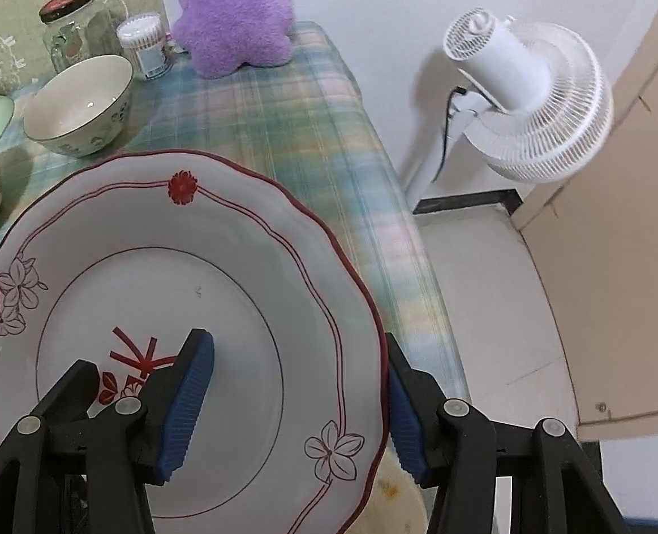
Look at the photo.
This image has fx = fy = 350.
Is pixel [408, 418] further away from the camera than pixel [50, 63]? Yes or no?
No
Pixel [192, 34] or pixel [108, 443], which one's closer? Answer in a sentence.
That's pixel [108, 443].
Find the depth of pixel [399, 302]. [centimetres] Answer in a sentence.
The depth is 26.6 centimeters.
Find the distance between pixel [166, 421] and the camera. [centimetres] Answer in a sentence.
Pixel [166, 421] sits about 7.0 centimeters away.
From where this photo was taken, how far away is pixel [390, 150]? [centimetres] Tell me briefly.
Roughly 79.6 centimeters from the viewpoint.
